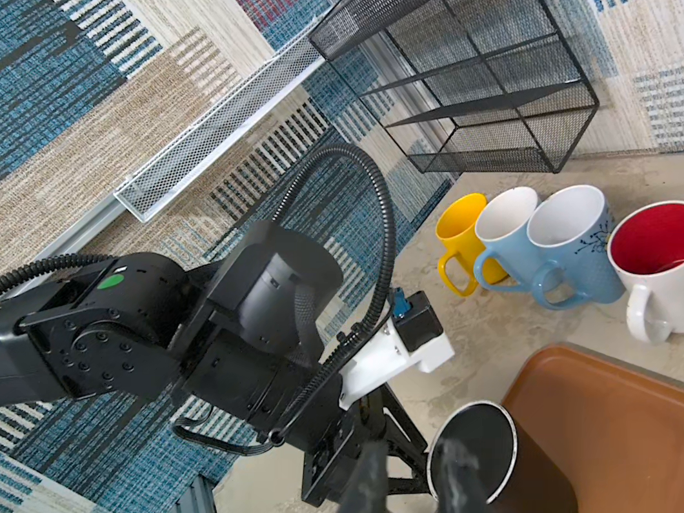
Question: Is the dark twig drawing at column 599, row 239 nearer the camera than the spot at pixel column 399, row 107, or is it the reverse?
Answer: The dark twig drawing at column 599, row 239.

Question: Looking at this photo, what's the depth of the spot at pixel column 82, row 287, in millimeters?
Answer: Depth: 316 mm.

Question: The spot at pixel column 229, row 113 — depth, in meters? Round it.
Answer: Maybe 0.71 m.

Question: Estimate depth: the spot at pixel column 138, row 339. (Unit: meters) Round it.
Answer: Roughly 0.29 m from the viewpoint.

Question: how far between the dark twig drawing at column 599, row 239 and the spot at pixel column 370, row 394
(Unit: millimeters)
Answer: It comes to 248 mm.

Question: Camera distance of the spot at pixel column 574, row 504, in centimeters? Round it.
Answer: About 33 cm.

